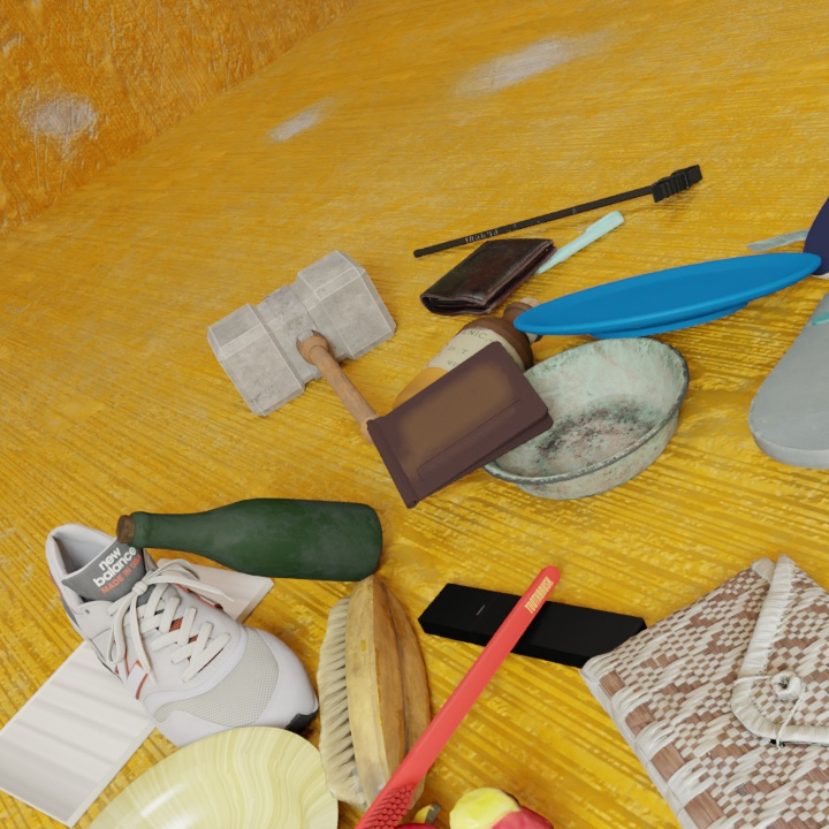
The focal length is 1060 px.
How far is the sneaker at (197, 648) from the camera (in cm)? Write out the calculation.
Opposite edges: (60, 526), (261, 725)
Actual span across the line of sight: about 18.4 cm
Span in the image = sqrt((261 - 60)^2 + (725 - 526)^2) = 283 px
Distance from the camera = focal length * actual span / span in the image = 1060 * 18.4 / 283 = 68.9 cm
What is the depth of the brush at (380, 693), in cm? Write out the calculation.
Opposite edges: (360, 580), (371, 802)
Actual span across the line of sight: about 12.7 cm
Span in the image = sqrt((371 - 360)^2 + (802 - 580)^2) = 222 px
Distance from the camera = focal length * actual span / span in the image = 1060 * 12.7 / 222 = 60.6 cm
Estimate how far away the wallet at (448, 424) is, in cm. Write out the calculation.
Opposite edges: (384, 463), (528, 380)
Actual span across the line of sight: about 11.6 cm
Span in the image = sqrt((528 - 384)^2 + (463 - 380)^2) = 166 px
Distance from the camera = focal length * actual span / span in the image = 1060 * 11.6 / 166 = 74.1 cm
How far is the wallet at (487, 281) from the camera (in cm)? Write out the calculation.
Opposite edges: (443, 315), (538, 237)
Actual span across the line of sight: about 11.7 cm
Span in the image = sqrt((538 - 443)^2 + (315 - 237)^2) = 123 px
Distance from the camera = focal length * actual span / span in the image = 1060 * 11.7 / 123 = 100.8 cm
